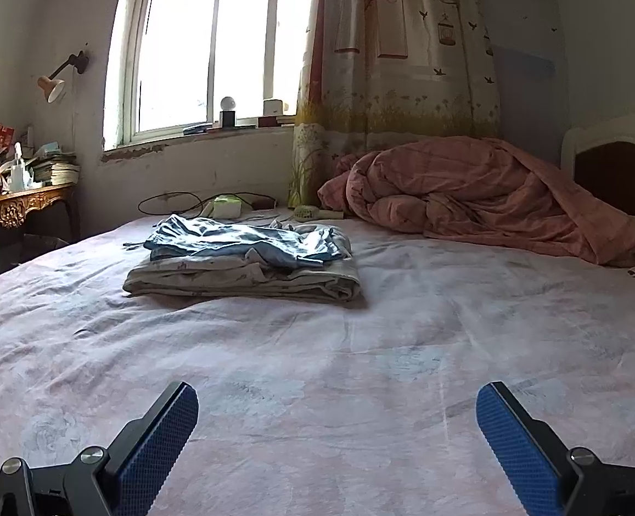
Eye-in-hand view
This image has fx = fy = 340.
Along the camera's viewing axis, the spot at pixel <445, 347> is 322 millimeters out.
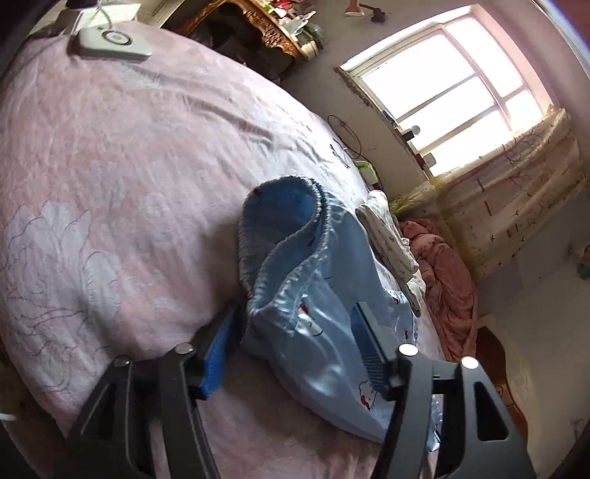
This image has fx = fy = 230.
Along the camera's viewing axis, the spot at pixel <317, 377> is 109 millimeters out.
